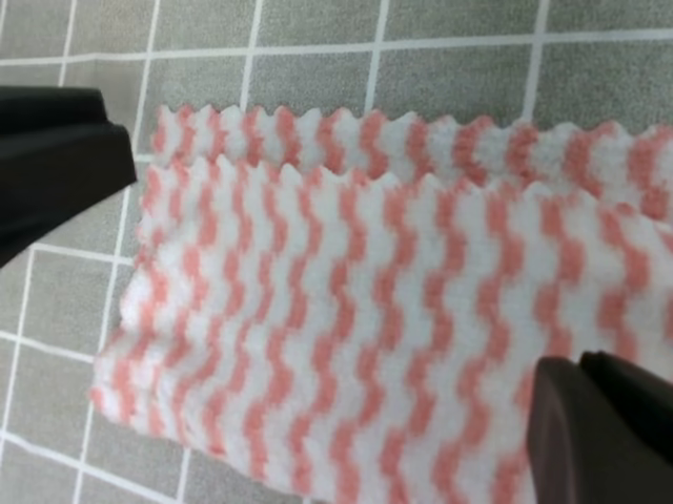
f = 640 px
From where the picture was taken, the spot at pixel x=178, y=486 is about 0.217 m away.
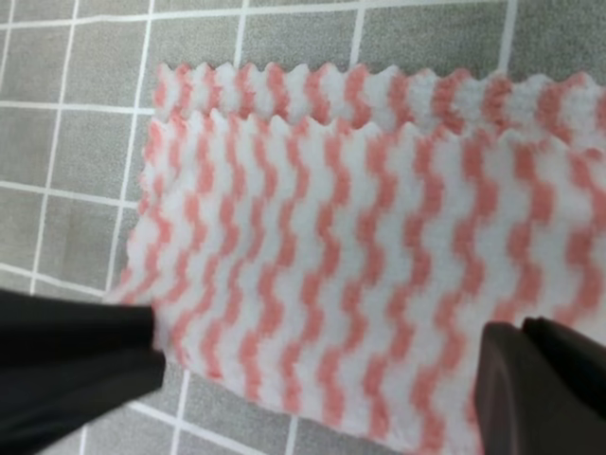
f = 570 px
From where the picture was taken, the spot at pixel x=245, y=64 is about 0.212 m away.
